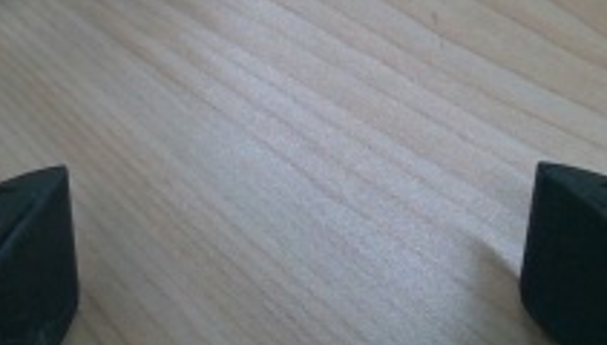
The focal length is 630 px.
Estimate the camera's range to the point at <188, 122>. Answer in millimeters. 136 mm.
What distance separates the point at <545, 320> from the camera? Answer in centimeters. 11.2 cm.
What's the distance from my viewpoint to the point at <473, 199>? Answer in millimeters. 131 mm.
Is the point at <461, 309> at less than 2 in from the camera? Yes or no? No.
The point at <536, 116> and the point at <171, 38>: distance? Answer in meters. 0.084 m.
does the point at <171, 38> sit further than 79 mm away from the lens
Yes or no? Yes.
